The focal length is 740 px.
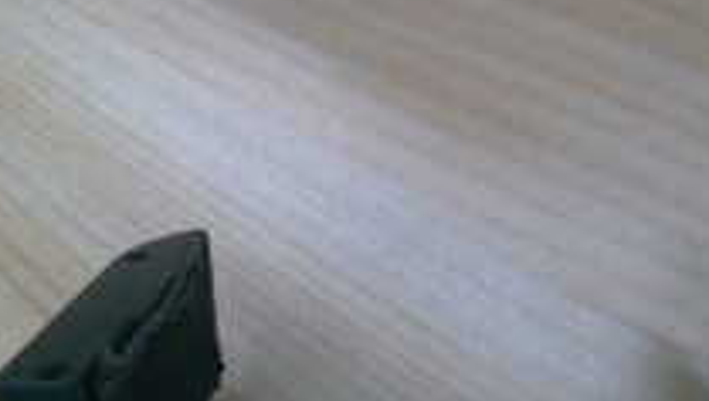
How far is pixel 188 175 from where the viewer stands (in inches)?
5.04

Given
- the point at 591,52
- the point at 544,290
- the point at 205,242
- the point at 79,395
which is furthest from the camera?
the point at 591,52

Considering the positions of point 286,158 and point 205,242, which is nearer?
point 205,242

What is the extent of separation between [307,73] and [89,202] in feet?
0.144

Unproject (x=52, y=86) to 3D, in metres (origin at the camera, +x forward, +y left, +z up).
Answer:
(0.139, 0.054, 0.020)

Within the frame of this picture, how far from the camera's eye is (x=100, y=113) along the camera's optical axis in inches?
5.32

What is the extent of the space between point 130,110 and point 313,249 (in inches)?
1.72

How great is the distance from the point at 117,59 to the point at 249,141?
3.2 cm

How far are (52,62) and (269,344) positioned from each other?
70 millimetres

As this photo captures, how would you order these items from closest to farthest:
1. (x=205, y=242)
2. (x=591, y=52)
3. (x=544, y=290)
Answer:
(x=205, y=242) < (x=544, y=290) < (x=591, y=52)

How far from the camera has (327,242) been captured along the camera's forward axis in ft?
0.394

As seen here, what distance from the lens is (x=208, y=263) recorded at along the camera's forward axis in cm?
8.9

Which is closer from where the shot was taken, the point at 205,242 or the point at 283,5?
the point at 205,242

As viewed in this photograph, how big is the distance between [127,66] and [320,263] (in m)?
0.055

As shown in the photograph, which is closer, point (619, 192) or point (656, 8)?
point (619, 192)

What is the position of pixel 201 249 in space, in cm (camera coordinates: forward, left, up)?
(8.9, 1.8, -0.6)

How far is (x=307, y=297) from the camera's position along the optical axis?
116 mm

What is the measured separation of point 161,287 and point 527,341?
57mm

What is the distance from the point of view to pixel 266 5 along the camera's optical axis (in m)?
0.147

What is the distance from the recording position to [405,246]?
0.119 m

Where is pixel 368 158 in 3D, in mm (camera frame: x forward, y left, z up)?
(128, -3, 7)

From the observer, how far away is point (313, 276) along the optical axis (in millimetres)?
117

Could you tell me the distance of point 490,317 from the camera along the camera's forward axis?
113 millimetres
